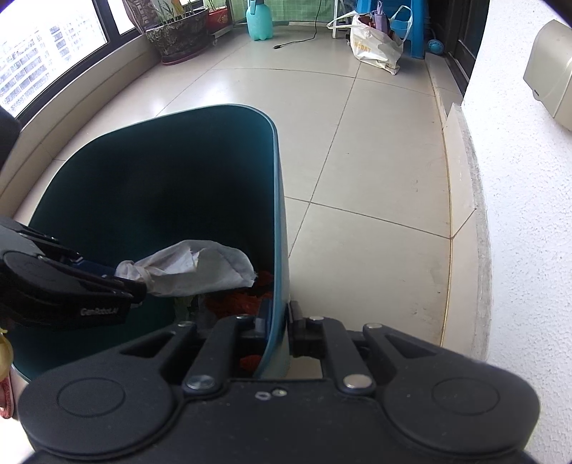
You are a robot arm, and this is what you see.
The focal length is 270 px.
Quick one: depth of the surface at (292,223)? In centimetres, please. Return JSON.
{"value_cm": 46.6}
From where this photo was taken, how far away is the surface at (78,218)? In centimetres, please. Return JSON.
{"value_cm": 19.3}
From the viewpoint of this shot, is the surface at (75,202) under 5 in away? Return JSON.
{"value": false}
